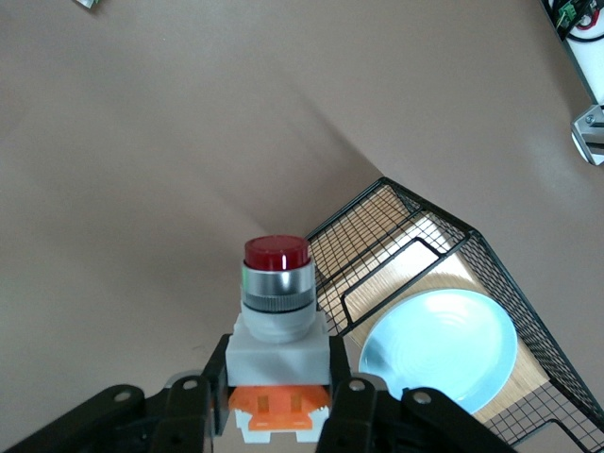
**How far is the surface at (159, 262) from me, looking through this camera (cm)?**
53.3 centimeters

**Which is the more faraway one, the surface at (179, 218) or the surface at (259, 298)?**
The surface at (179, 218)

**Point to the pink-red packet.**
I can't tell, because I don't see any pink-red packet.

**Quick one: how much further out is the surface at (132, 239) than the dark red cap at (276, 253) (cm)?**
39.0 centimeters

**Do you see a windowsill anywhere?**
No

